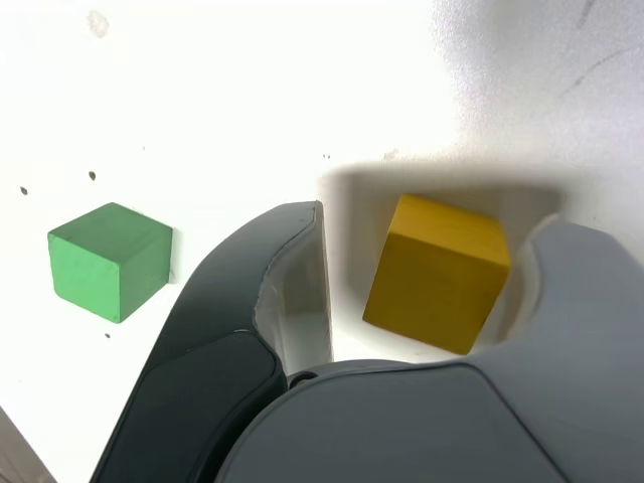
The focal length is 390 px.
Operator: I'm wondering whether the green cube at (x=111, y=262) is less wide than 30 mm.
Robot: Nope.
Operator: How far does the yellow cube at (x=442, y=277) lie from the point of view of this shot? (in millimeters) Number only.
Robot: 131
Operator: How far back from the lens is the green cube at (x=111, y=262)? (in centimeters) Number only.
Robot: 17.6
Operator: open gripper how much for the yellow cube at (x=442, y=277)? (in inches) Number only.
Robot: 1.6
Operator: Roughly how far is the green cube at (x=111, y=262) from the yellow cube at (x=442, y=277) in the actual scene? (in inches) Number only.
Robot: 5.6
